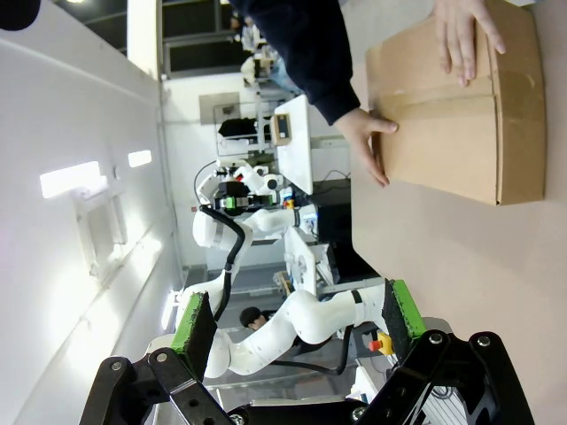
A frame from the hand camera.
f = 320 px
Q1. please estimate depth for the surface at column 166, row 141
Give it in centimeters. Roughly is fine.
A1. Around 581 cm.

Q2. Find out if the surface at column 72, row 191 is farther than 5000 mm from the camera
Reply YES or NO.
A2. NO

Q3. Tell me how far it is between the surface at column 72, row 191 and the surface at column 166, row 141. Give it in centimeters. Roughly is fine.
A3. They're about 379 cm apart.

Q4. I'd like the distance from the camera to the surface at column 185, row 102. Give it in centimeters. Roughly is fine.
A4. 579 cm from the camera.

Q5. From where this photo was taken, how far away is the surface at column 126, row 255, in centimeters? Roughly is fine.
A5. Maybe 334 cm.

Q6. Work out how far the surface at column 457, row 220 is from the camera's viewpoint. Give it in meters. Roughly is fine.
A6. It's about 0.53 m away.

